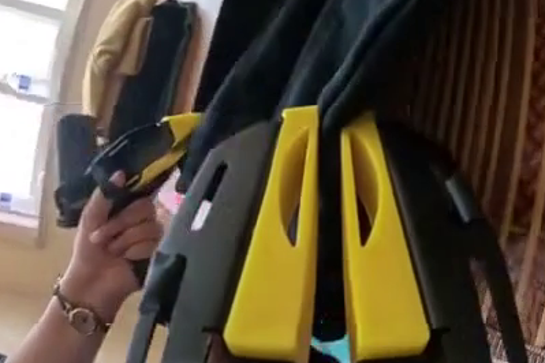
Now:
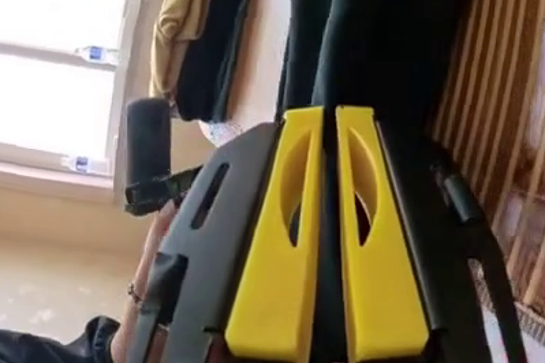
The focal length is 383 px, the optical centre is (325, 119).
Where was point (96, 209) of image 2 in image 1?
[18, 250]
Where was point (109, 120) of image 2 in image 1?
[36, 156]
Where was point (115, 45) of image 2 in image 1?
[45, 76]
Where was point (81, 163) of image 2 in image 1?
[4, 199]
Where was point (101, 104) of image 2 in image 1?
[28, 138]
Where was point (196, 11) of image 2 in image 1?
[134, 44]
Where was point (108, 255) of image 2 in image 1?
[29, 301]
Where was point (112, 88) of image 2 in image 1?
[40, 122]
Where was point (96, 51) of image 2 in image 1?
[25, 80]
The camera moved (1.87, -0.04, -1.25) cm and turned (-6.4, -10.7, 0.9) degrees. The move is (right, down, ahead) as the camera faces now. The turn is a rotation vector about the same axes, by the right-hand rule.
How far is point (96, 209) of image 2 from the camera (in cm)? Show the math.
In image 1: (18, 250)
Lens distortion: too large to triangulate
Depth ≈ 153.5 cm
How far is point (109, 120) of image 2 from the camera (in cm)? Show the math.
In image 1: (36, 156)
Lens distortion: too large to triangulate
Depth ≈ 159.8 cm
